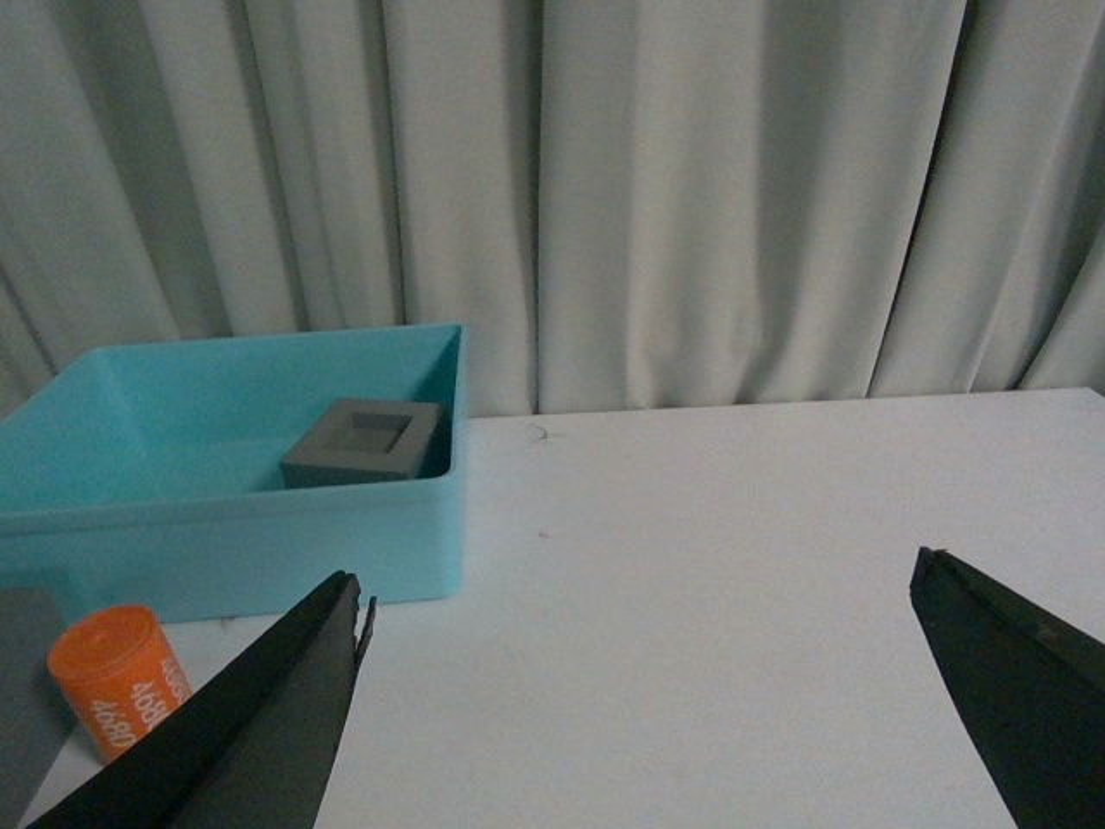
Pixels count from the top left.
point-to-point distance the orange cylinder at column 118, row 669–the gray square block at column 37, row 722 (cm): 8.7
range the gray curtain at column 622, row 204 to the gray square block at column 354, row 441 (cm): 27.2
